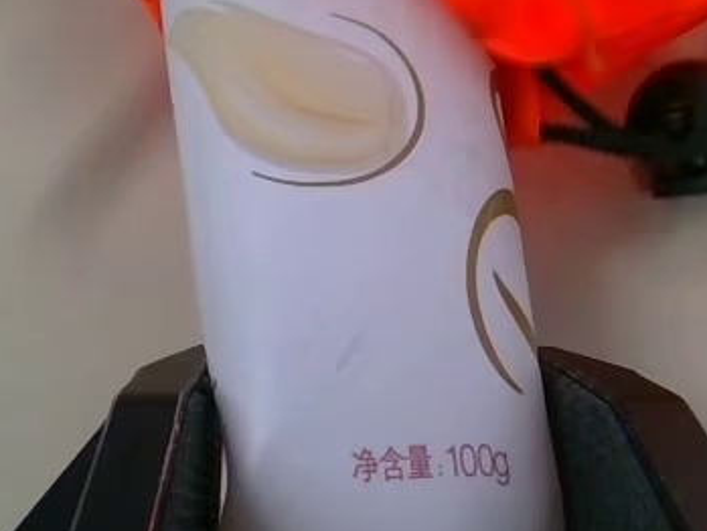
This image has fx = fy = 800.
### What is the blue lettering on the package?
The lettering is reddish-pink, not blue, and it reads 净含量: 100g.

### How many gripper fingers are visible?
Two gripper fingers are visible.

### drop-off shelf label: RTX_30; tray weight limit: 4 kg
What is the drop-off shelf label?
RTX_30

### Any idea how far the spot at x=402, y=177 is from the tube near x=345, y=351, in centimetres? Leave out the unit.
2.2

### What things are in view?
A white package with printed designs, two dark gripper fingers, a bright orange-red object and a black part with a cable are in view.

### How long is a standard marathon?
A standard marathon is about 42.2 kilometres long.

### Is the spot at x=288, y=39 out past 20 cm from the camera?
No

